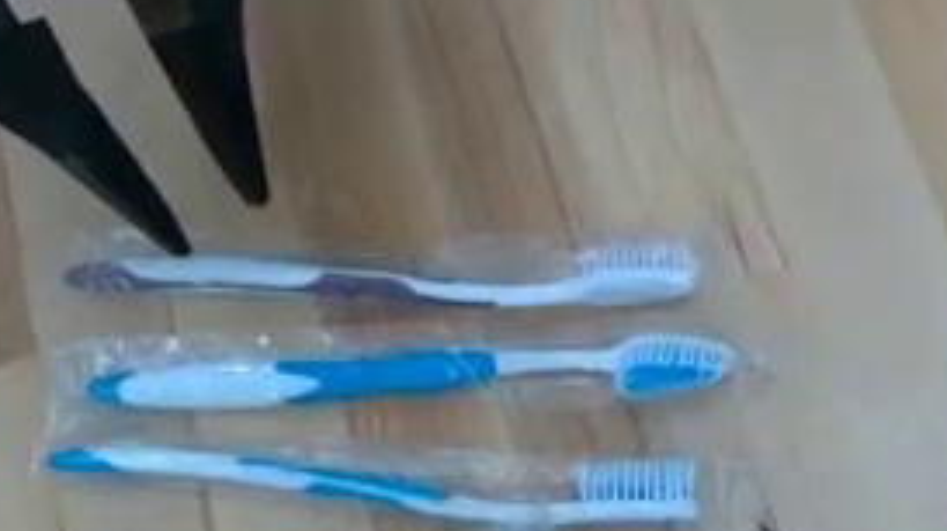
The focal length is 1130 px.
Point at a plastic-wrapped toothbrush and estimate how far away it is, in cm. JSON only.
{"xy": [629, 275], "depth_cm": 31.8}
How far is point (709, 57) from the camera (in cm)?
33.2
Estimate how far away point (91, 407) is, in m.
0.33
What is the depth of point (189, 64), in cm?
30.1
